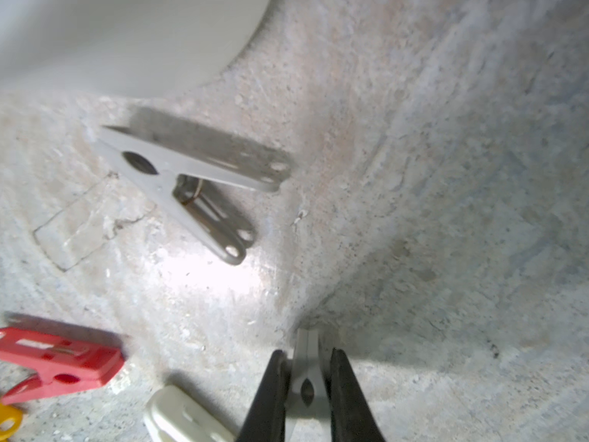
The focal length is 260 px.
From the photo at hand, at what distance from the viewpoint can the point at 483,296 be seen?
3.64 inches

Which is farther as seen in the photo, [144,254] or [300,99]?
[144,254]

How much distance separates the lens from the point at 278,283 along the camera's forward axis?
0.325 ft

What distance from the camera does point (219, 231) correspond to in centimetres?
9.1

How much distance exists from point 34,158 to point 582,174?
0.186m

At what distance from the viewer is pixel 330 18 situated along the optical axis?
74 millimetres

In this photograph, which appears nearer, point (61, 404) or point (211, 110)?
point (211, 110)

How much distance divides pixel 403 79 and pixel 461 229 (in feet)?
0.164

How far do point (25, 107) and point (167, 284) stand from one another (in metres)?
0.074

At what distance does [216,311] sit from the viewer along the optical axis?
0.105 m

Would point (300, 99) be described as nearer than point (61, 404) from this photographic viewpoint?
Yes

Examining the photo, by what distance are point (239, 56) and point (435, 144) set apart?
0.066 metres

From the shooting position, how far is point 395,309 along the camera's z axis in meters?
0.097

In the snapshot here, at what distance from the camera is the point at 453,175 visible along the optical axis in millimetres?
83

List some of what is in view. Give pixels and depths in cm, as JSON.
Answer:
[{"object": "grey clothespin", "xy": [307, 346], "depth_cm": 9.2}, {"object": "red clothespin", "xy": [53, 363], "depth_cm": 10.4}, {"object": "white clothespin", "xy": [185, 420], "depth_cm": 11.1}]

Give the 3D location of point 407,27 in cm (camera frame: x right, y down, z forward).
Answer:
(3.3, -5.2, 7.3)

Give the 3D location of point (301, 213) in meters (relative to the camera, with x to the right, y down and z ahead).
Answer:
(0.003, -0.002, 0.091)

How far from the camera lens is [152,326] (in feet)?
0.362
